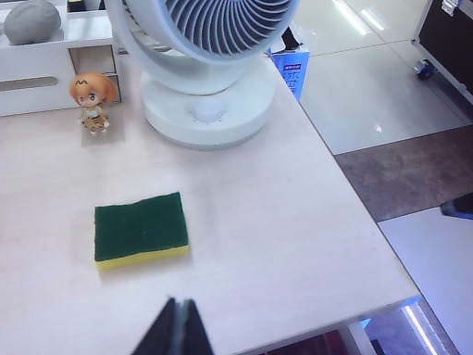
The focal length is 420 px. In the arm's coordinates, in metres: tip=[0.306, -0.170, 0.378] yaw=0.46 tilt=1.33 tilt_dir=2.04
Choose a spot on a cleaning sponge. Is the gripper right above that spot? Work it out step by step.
Cleaning sponge: pixel (141, 230)
Spot straight below the gripper: below the image
Offset right in the image ≈ -0.096 m
Offset up in the image ≈ 0.230 m
Image right, in the arm's axes = (cos(yaw), sin(yaw)) = (cos(0.46), sin(0.46)) = (0.896, 0.444)
Image up, in the arm's axes = (-sin(yaw), cos(yaw)) = (-0.444, 0.896)
Move = offset right × image right + offset up × image up = -0.096 × (0.896, 0.444) + 0.230 × (-0.444, 0.896) = (-0.188, 0.163) m
Target = tip + move = (0.306, -0.170) + (-0.188, 0.163) = (0.118, -0.007) m
Length of the move = √((-0.188)² + 0.163²) = 0.249 m
Lined up (within 0.02 m)? 0.249 ≥ 0.02, so no
